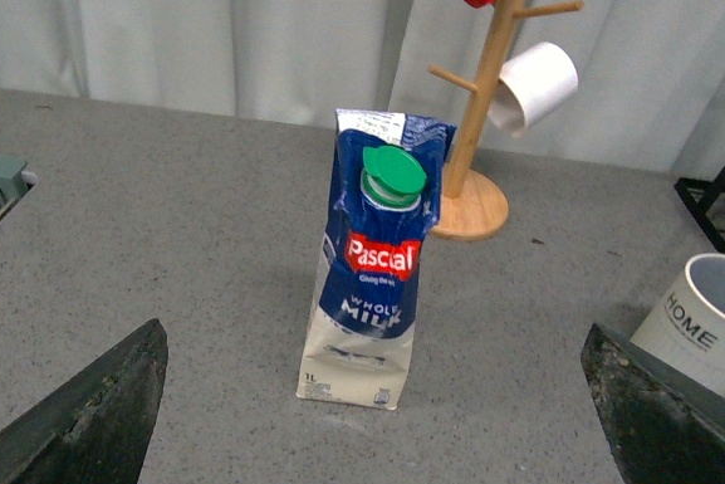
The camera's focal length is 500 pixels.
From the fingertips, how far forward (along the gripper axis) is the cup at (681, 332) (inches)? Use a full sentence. Looking down the gripper's axis, the fingertips are behind the cup at (681, 332) by 8.0 in.
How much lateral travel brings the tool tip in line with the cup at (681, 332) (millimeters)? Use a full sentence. To line the gripper up with the cup at (681, 332), it needs to move 249 mm to the right.
